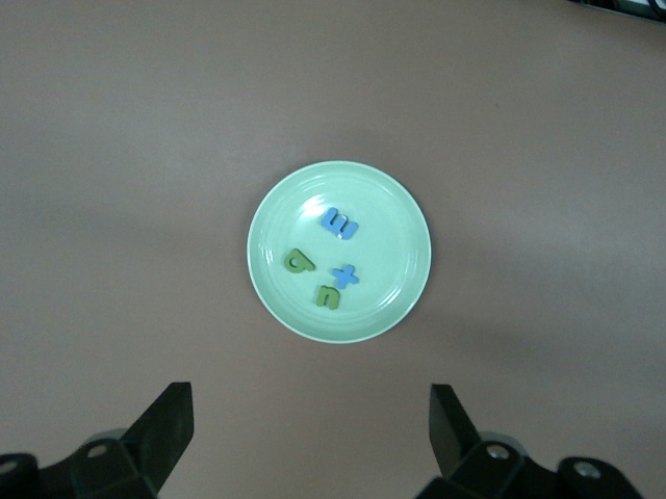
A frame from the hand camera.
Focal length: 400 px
<question>How far must the jaws travel forward to reach the level of the green q-like letter located at (300, 261), in millimeters?</question>
<answer>297 mm in the pointing direction.</answer>
<question>In the wrist-mounted camera's frame, is an up or a down shift needed to point at the round pale mint-green plate located at (276, 209)?</question>
<answer>Direction: up.</answer>
<question>how much to move the arm left or right and up or down so it lines up with the green q-like letter located at (300, 261)
(Unit: millimeters)</question>
<answer>Shift 31 mm to the left and 28 mm up.</answer>
<question>Could you tell me how far to the left or right the round pale mint-green plate located at (276, 209) is from the fingers, in millimeters?</question>
<answer>56 mm to the left to line up with the round pale mint-green plate located at (276, 209).</answer>
